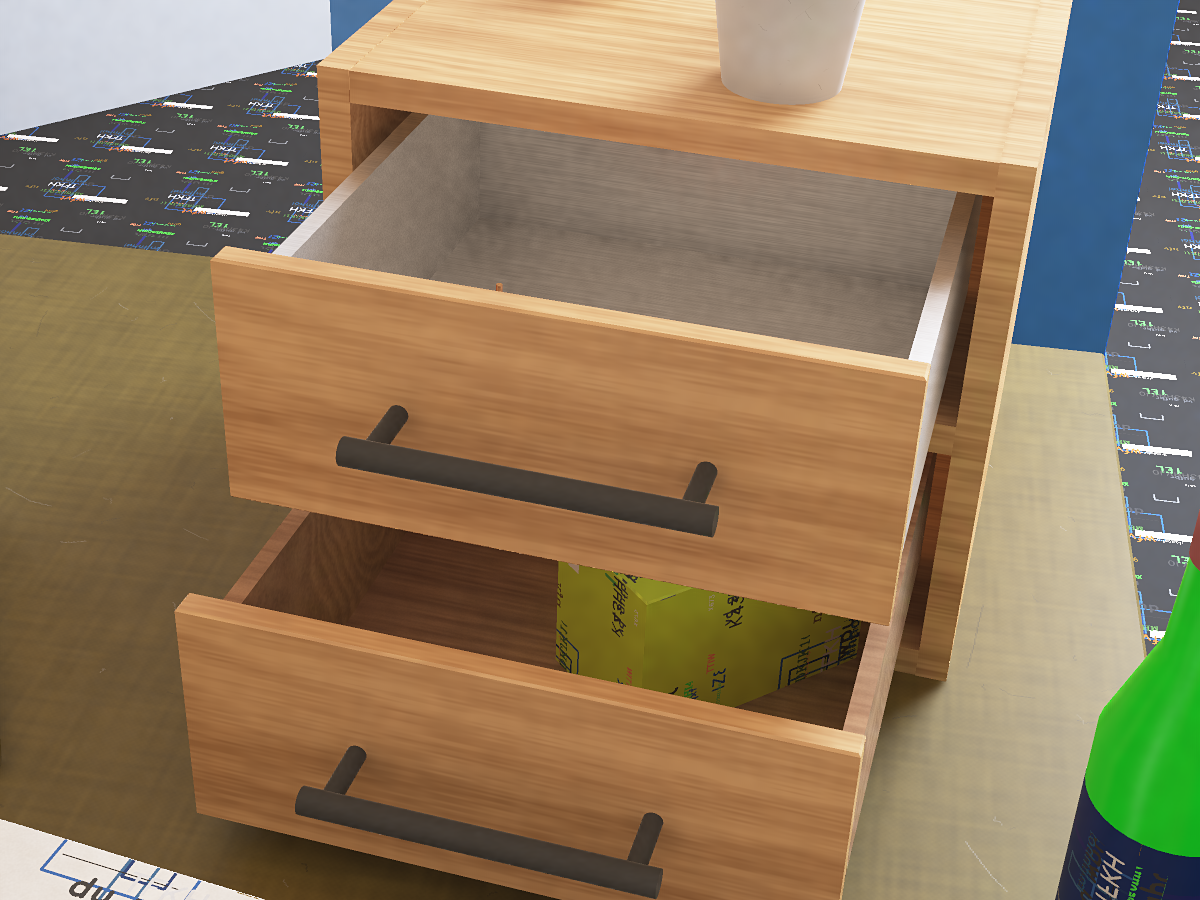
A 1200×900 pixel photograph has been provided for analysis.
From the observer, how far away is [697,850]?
0.68m

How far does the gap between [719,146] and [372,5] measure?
914 mm

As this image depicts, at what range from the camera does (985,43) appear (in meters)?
0.84

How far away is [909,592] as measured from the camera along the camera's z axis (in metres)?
0.86

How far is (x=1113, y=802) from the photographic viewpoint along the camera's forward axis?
61.4 cm

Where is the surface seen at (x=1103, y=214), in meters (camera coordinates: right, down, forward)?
(0.481, -0.225, 1.755)

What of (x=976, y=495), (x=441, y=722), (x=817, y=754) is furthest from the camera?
(x=976, y=495)

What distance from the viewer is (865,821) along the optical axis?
0.78m

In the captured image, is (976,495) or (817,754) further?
(976,495)

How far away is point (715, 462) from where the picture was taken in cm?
65.1

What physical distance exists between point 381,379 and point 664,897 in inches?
8.78

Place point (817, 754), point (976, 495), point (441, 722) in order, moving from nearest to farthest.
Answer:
point (817, 754)
point (441, 722)
point (976, 495)

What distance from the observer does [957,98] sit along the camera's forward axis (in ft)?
2.56

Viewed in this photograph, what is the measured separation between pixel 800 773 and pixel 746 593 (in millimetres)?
70

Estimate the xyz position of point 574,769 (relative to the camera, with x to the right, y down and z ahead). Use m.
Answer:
(-0.009, 0.117, 0.675)

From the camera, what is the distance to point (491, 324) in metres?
0.65

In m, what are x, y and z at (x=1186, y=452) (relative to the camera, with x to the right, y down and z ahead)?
(0.703, 0.003, 2.200)

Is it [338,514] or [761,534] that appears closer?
[761,534]

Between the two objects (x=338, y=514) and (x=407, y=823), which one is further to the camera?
(x=338, y=514)

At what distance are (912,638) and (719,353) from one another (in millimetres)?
285

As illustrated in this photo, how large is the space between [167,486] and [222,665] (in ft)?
0.96

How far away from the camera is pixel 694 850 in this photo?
68.0cm

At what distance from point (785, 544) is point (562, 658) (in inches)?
7.70
